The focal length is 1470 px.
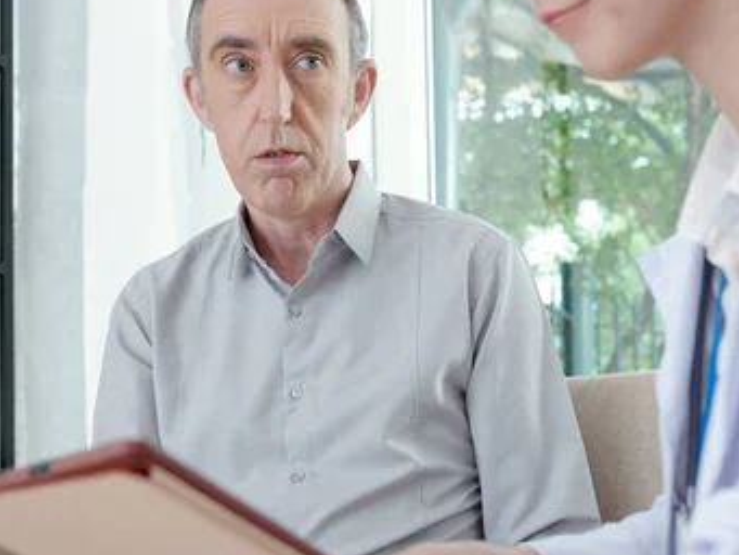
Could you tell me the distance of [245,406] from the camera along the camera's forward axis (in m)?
1.74

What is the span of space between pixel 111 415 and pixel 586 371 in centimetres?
108

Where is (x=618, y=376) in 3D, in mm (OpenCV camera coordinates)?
(298, 118, 1765)

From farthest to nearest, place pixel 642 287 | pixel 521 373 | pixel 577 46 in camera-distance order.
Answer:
pixel 642 287, pixel 521 373, pixel 577 46

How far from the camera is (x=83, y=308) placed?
2.84 metres

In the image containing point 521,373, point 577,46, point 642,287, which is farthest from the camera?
point 642,287

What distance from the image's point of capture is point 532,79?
2.68 meters

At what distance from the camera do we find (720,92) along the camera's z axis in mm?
809

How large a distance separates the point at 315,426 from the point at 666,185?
3.61 ft

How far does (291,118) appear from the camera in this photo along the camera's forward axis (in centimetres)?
179

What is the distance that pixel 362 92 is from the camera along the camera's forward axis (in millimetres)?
1957

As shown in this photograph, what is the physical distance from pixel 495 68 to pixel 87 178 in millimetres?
816

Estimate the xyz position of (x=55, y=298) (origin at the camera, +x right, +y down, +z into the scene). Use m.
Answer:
(-0.61, 0.04, 2.84)

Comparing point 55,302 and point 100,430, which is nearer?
point 100,430

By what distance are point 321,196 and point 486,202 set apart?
921 millimetres

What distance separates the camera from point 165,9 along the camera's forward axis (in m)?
2.85

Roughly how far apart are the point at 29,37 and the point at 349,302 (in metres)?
1.44

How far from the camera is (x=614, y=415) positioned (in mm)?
1736

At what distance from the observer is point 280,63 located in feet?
5.99

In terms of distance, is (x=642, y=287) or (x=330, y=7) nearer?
(x=330, y=7)

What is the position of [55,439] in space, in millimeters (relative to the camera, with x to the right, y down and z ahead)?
(-606, 312, 2823)

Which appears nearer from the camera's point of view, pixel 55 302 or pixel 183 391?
pixel 183 391

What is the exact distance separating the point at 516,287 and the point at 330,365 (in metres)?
0.24
